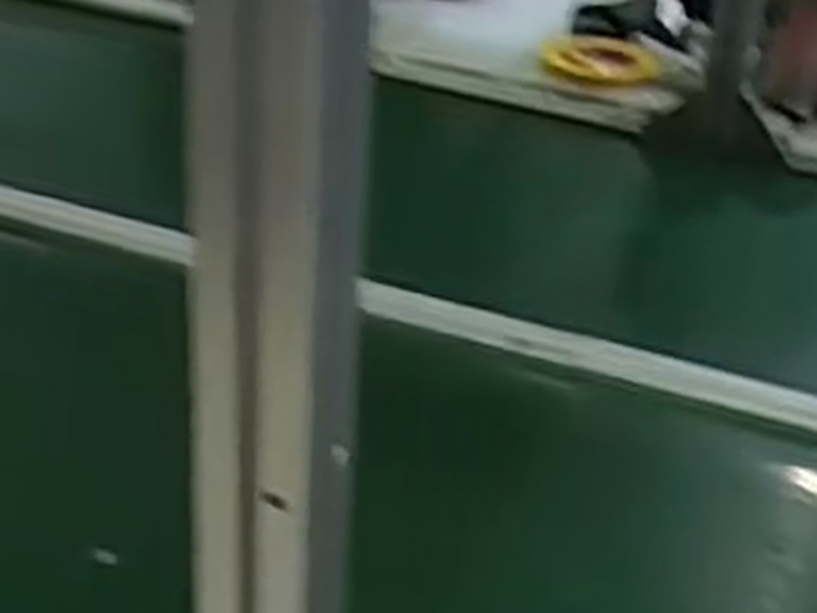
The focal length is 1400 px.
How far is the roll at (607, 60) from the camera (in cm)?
143.1
